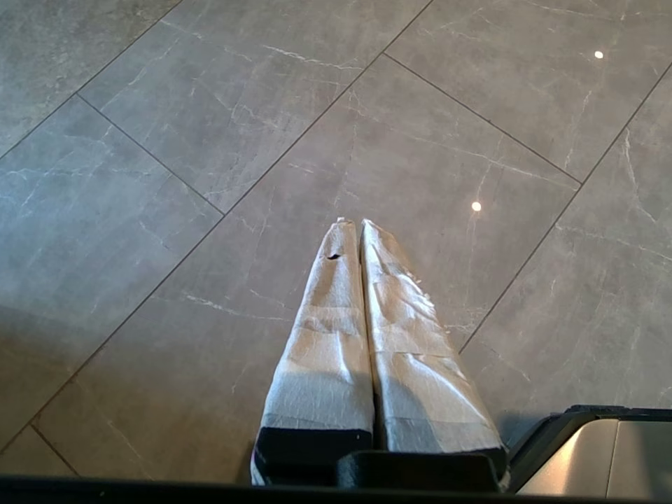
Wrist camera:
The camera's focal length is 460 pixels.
How far off is the spot at x=169, y=49 from whoever took this picture? 83.7 centimetres.
What's the depth of the spot at x=36, y=433 in this frame? 62.2 centimetres.
What's the distance to the spot at x=647, y=304 from the camera position? 71.2 centimetres.
what is distance between the spot at x=40, y=313 and the spot at x=572, y=380 80.5 centimetres.
Let me know the depth of the spot at x=40, y=313. 67.3 centimetres.
